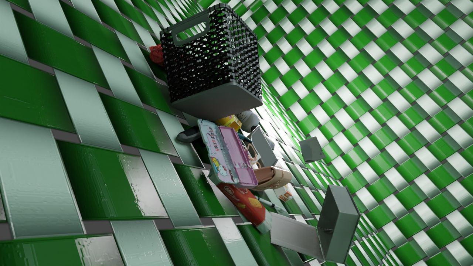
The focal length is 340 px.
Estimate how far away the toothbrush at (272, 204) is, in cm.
110.1
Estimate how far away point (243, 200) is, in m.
0.896
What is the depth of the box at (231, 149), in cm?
91.2
